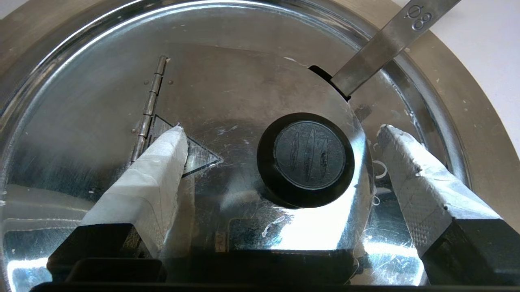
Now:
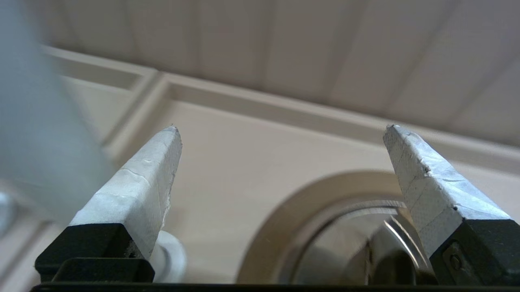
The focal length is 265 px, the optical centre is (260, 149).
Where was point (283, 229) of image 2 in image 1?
[12, 43]
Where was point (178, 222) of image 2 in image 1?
out of view
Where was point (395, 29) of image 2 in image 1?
out of view
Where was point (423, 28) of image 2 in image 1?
out of view
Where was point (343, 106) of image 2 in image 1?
out of view
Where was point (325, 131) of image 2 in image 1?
out of view
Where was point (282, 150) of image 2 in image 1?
out of view
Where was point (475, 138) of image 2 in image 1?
out of view
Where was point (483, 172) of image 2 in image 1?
out of view
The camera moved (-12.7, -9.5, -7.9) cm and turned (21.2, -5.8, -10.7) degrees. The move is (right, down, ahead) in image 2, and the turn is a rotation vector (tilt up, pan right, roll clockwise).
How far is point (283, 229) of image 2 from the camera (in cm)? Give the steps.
Match in image 1: (12, 43)
Lens distortion: small
With the camera's turn undone = (12, 43) rotated by (-21.2, 5.8, 10.7) degrees = (88, 116)
Parallax in x = 88 - 283 = -195 px
Pixels from centre = 88 - 260 = -172 px
Depth = (focal length * move right - pixels from centre * move ahead) / parallax = (265 * (-12.7) - (-172) * (-7.9)) / (-195) = (-3365.5 - 1358.8) / (-195) = -4724.3 / (-195) = 24.2 cm
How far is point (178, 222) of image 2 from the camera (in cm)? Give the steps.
Match in image 1: out of view, so can't triangulate
Estimated depth: about 25.1 cm
